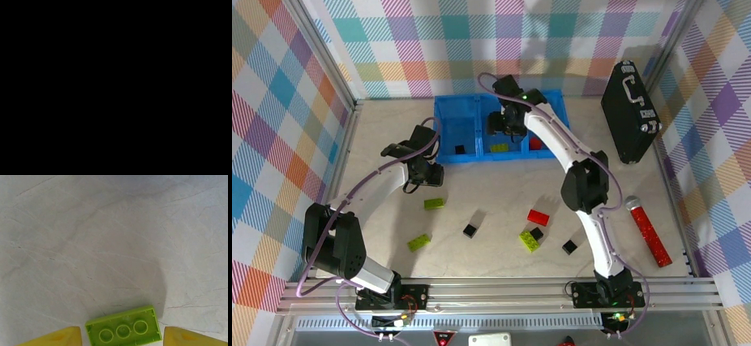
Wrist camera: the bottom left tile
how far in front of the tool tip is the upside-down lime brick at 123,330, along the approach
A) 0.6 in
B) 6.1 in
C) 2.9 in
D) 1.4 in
C
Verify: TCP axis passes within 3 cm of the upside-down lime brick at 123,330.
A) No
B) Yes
A
